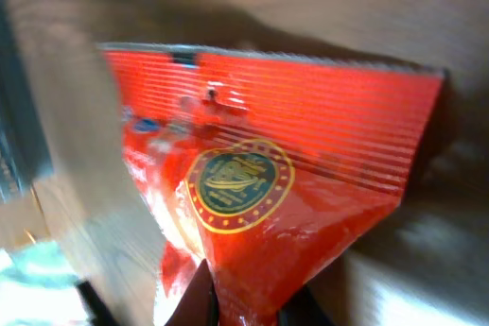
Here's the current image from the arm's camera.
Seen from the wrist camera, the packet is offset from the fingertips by 1 cm to the right.
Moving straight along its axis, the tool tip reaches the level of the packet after 2 cm.
